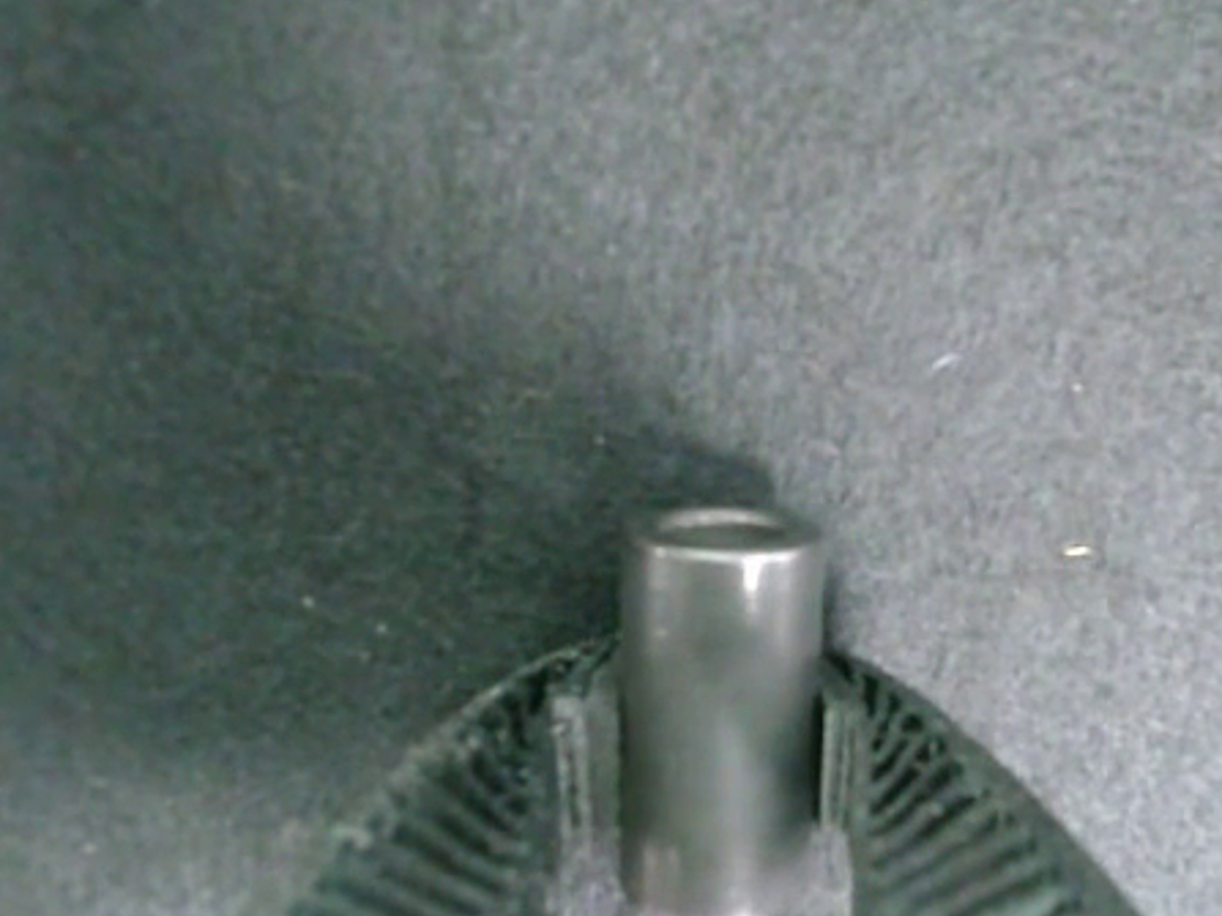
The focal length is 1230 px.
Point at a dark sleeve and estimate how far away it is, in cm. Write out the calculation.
Location: (723, 712)
Edges: (619, 717), (818, 717)
Apparent size = 818 − 619 = 199 px
Actual size ≈ 1.9 cm
Distance from the camera = focal length × actual size ÷ apparent size = 1230 × 1.9 ÷ 199 = 11.7 cm
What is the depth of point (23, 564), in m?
0.120
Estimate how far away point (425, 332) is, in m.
0.119
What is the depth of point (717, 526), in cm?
12.1
